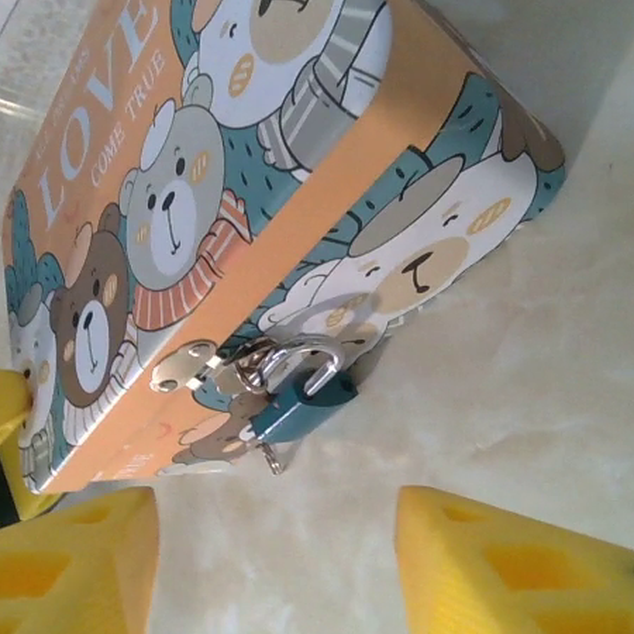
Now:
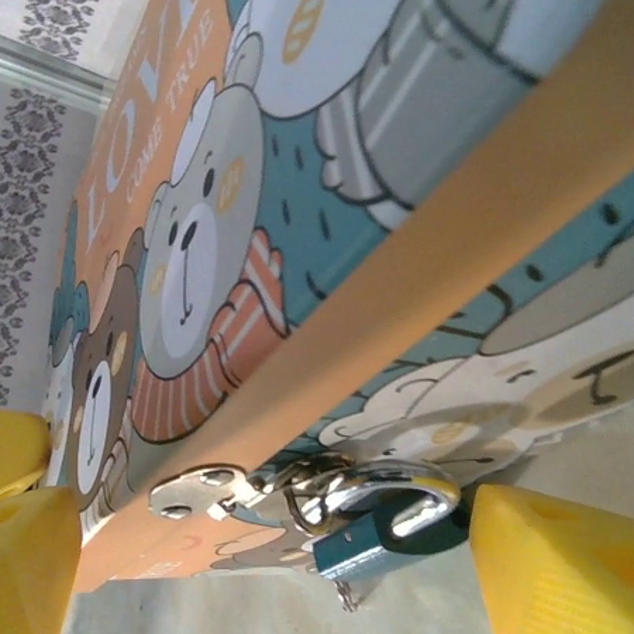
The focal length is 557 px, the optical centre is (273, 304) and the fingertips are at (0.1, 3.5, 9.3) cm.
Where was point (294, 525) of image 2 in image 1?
[239, 404]
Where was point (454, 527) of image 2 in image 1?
[343, 390]
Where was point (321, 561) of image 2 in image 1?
[259, 427]
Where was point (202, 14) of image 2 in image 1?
[152, 52]
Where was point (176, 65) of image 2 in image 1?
[132, 85]
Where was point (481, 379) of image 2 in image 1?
[351, 274]
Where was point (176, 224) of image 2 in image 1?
[154, 195]
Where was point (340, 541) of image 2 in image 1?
[271, 409]
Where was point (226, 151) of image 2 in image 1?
[192, 146]
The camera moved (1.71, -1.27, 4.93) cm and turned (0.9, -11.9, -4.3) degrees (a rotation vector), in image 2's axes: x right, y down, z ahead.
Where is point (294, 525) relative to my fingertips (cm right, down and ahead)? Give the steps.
In image 1: (239, 404)
Lens distortion: small
Without the rotation = (239, 404) rotated by (-0.9, 11.9, 4.3) degrees = (347, 415)
Shift in y = 415 - 525 = -110 px
Pixels from centre = 415 - 304 = 111 px
Depth = (focal length · move down - pixels from centre · move ahead) / shift = (557 · (-1.27) - 111 · 4.93) / (-110) = (-707.39 - 547.23) / (-110) = -1254.62 / (-110) = 11.4 cm
Right of the camera = (x - centre x) · depth / focal length = (294 - 273) · 11.4 / 557 = 0.4 cm
Down from the camera = (y - centre y) · depth / focal length = (525 - 304) · 11.4 / 557 = 4.5 cm
Offset = (right, down, depth) - fingertips = (0.4, 4.5, 11.4) - (0.1, 3.5, 9.3) = (0.3, 1.0, 2.1) cm
Between the fingers? no
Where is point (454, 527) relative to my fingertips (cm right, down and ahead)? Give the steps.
In image 1: (343, 390)
Lens distortion: small
Without the rotation = (343, 390) rotated by (-0.9, 11.9, 4.3) degrees = (458, 413)
Shift in y = 413 - 527 = -114 px
Pixels from centre = 413 - 304 = 109 px
Depth = (focal length · move down - pixels from centre · move ahead) / shift = (557 · (-1.27) - 109 · 4.93) / (-114) = (-707.39 - 537.37) / (-114) = -1244.76 / (-114) = 10.9 cm
Right of the camera = (x - centre x) · depth / focal length = (454 - 273) · 10.9 / 557 = 3.5 cm
Down from the camera = (y - centre y) · depth / focal length = (527 - 304) · 10.9 / 557 = 4.4 cm
Offset = (right, down, depth) - fingertips = (3.5, 4.4, 10.9) - (0.1, 3.5, 9.3) = (3.4, 0.9, 1.6) cm
Between the fingers? maybe
